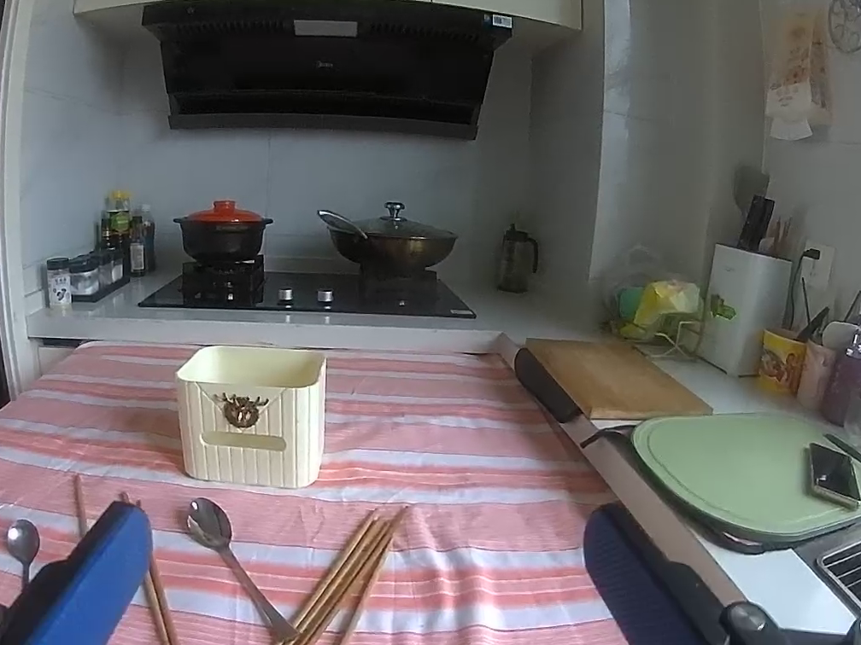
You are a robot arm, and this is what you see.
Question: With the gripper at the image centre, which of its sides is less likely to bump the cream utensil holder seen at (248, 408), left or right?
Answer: Right

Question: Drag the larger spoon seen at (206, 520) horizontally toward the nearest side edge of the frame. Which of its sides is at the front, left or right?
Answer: Left

